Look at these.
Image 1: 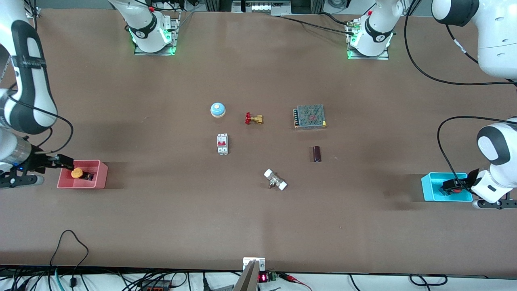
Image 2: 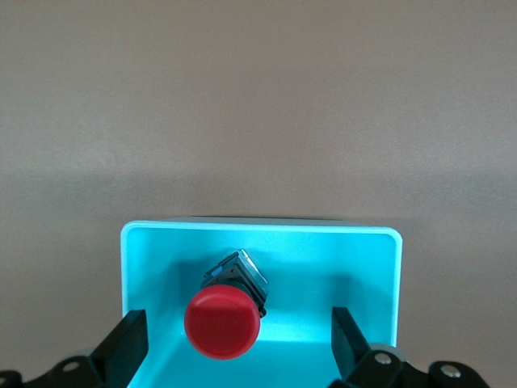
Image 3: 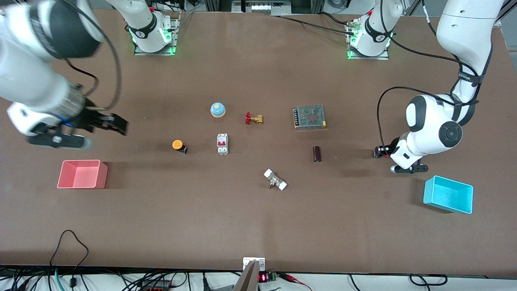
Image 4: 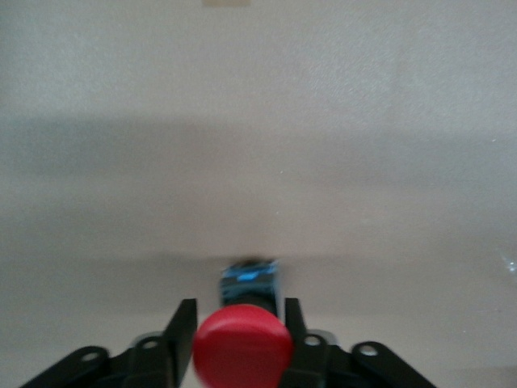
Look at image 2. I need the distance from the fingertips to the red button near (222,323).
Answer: 0.5 inches
